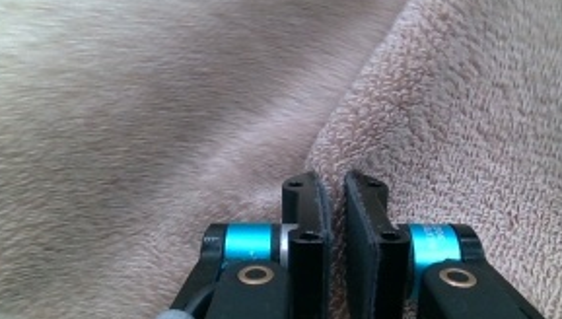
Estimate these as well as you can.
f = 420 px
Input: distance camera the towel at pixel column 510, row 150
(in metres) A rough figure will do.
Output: 0.12
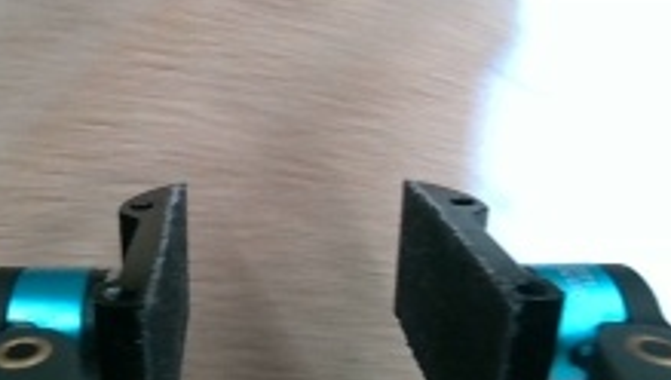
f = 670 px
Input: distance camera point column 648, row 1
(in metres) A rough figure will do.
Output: 0.27
